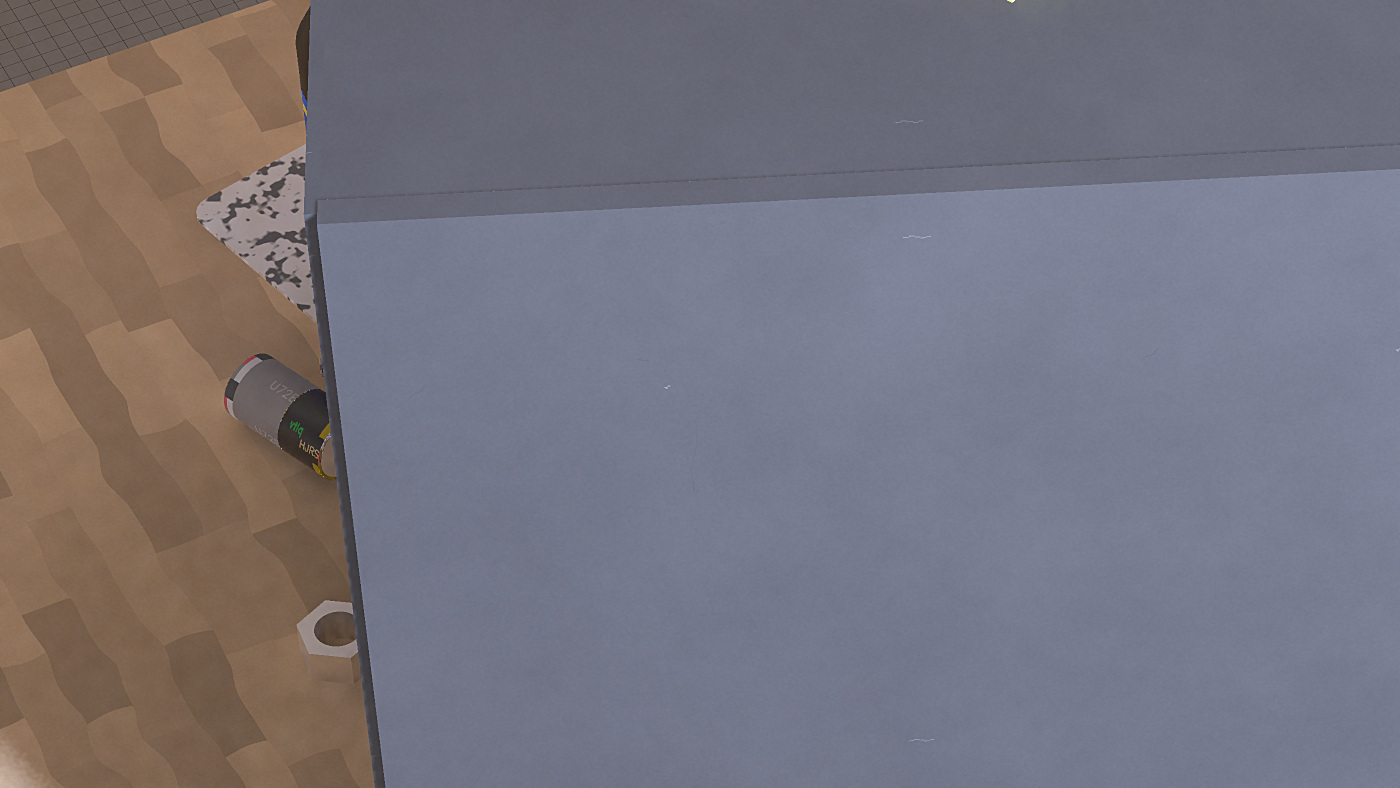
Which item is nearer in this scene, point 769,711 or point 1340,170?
point 1340,170

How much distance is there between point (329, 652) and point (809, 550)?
0.403m

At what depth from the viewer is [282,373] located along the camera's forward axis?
1.797m

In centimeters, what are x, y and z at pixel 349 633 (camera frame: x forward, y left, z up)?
(173.4, 12.2, -8.4)

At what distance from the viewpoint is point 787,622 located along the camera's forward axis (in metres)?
1.365

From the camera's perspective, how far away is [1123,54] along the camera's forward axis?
4.244 feet

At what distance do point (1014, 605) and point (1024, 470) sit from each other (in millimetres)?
52

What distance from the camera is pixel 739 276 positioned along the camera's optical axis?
1274mm

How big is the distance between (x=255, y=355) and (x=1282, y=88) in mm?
612

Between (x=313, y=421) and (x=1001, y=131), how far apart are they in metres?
0.556

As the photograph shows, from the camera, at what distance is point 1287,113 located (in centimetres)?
127.4

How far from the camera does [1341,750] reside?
141.0 cm

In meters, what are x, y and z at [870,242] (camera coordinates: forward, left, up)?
(1.268, -0.044, 0.039)

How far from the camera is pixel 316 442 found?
1.777 metres

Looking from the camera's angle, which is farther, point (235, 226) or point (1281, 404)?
point (235, 226)

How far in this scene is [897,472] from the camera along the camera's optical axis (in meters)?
1.326

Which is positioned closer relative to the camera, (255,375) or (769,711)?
(769,711)
